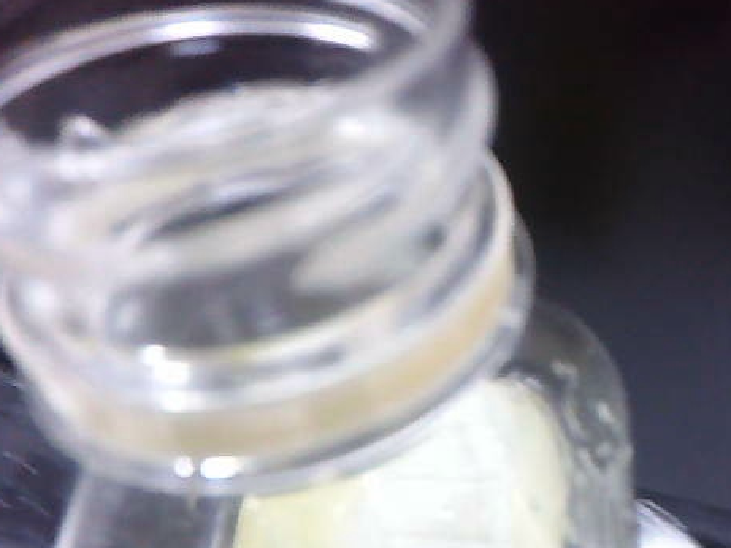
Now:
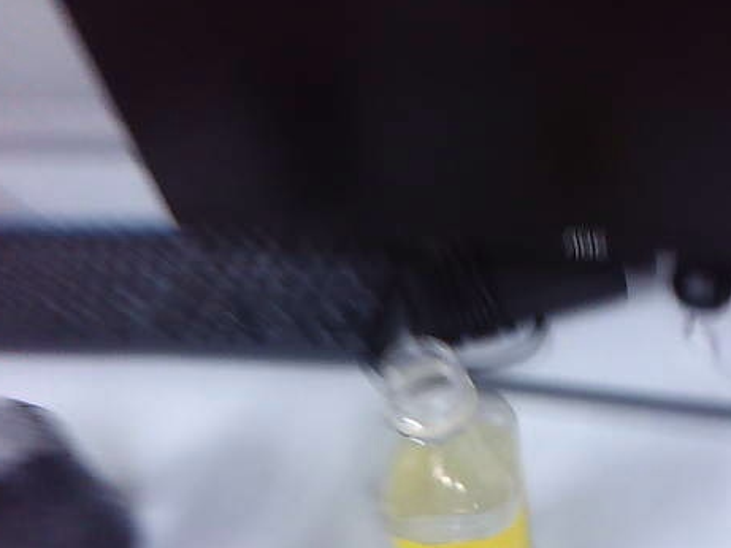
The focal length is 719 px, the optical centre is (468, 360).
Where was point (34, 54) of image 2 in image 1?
out of view
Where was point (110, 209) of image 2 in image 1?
out of view
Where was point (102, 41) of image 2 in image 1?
out of view
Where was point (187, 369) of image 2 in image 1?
out of view
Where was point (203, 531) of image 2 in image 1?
out of view
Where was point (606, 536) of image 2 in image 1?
out of view
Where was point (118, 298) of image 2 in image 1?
out of view
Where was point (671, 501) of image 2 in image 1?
out of view
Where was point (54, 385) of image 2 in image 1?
out of view
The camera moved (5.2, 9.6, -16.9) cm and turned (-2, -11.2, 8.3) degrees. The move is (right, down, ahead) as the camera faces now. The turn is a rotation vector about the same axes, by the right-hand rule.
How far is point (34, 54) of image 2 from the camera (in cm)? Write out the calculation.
Match in image 1: out of view, so can't triangulate
Depth ≈ 52.1 cm
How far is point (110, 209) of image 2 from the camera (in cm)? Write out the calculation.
Match in image 1: out of view, so can't triangulate
Depth ≈ 61.2 cm
